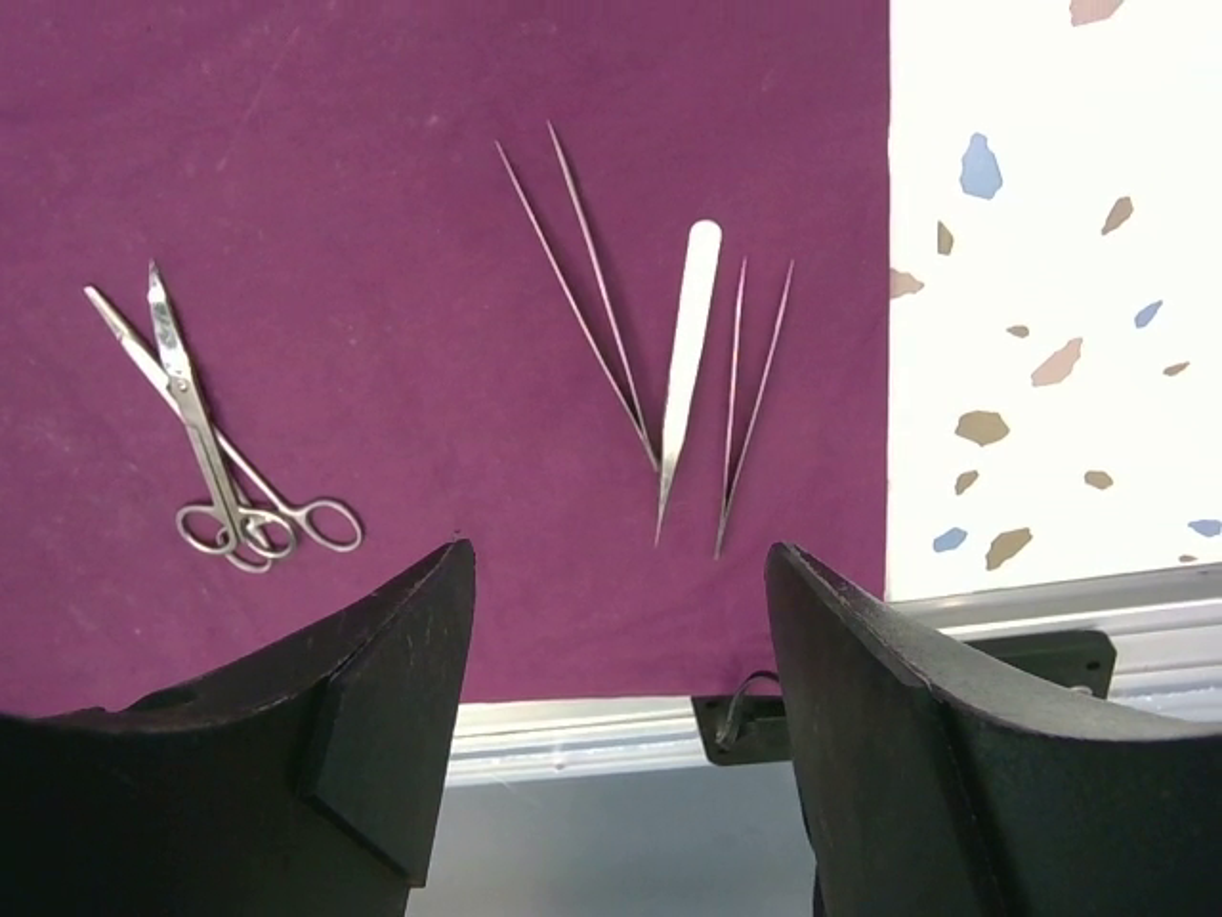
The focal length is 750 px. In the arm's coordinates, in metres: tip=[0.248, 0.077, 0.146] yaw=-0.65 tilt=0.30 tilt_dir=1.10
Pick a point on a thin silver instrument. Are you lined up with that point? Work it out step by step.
Thin silver instrument: pixel (707, 234)
Spot straight below the gripper: (644, 309)
Offset right in the picture ~ 0.021 m
Offset up in the picture ~ 0.027 m
Picture right, in the arm's axes = (cos(yaw), sin(yaw)) = (cos(-0.65), sin(-0.65)) = (0.796, -0.605)
Picture up, in the arm's axes = (-sin(yaw), cos(yaw)) = (0.605, 0.796)
Move = offset right * picture right + offset up * picture up = 0.021 * (0.796, -0.605) + 0.027 * (0.605, 0.796) = (0.033, 0.009) m
Goal = tip + move = (0.248, 0.077) + (0.033, 0.009) = (0.281, 0.086) m
Length of the move = sqrt(0.033**2 + 0.009**2) = 0.034 m
Lined up (within 0.02 m)? 0.034 >= 0.02, so no
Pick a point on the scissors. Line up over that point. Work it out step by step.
Scissors: pixel (243, 524)
Spot straight below the gripper: (644, 309)
Offset right in the picture ~ -0.177 m
Offset up in the picture ~ -0.103 m
Picture right, in the arm's axes = (cos(yaw), sin(yaw)) = (cos(-0.65), sin(-0.65)) = (0.796, -0.605)
Picture up, in the arm's axes = (-sin(yaw), cos(yaw)) = (0.605, 0.796)
Move = offset right * picture right + offset up * picture up = -0.177 * (0.796, -0.605) + (-0.103) * (0.605, 0.796) = (-0.203, 0.025) m
Goal = tip + move = (0.248, 0.077) + (-0.203, 0.025) = (0.045, 0.102) m
Length of the move = sqrt((-0.203)**2 + 0.025**2) = 0.205 m
Lined up already (within 0.02 m)? 0.205 >= 0.02, so no
